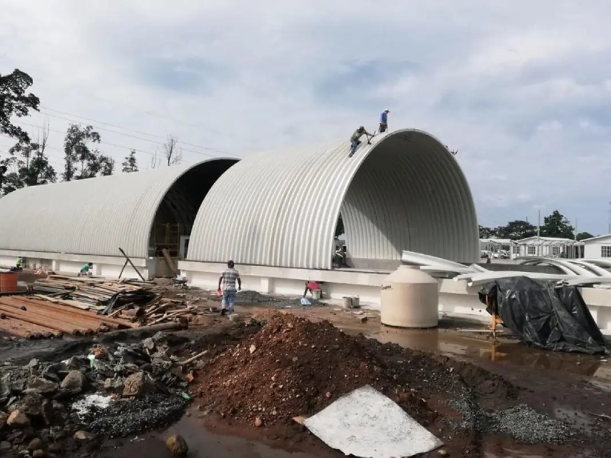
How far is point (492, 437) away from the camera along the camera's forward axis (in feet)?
19.9

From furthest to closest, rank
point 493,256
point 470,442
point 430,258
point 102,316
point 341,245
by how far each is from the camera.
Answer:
point 493,256 → point 341,245 → point 430,258 → point 102,316 → point 470,442

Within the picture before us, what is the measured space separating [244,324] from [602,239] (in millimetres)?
49600

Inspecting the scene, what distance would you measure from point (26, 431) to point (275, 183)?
1671 centimetres

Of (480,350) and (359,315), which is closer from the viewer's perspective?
(480,350)

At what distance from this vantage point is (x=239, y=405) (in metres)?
6.74

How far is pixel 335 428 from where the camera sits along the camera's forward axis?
6.03m

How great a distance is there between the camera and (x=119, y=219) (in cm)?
2761

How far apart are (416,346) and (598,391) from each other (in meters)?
3.80

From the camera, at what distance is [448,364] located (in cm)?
884

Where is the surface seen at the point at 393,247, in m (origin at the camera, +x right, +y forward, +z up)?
(4.90, 28.95, -1.03)

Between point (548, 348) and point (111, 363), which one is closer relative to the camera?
point (111, 363)

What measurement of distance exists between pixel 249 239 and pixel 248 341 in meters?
12.3

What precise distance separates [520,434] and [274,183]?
659 inches

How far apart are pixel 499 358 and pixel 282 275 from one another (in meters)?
9.85

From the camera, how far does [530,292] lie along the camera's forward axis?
38.8ft

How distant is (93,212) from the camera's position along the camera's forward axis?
99.2 ft

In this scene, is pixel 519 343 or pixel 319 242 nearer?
pixel 519 343

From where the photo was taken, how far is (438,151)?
2427cm

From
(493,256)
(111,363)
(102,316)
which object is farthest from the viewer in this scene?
(493,256)

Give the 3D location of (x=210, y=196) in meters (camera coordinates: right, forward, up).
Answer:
(-4.42, 24.19, 1.53)

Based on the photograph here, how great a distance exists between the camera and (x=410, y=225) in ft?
92.9

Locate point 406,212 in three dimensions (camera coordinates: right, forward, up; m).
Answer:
(5.48, 28.19, 0.91)
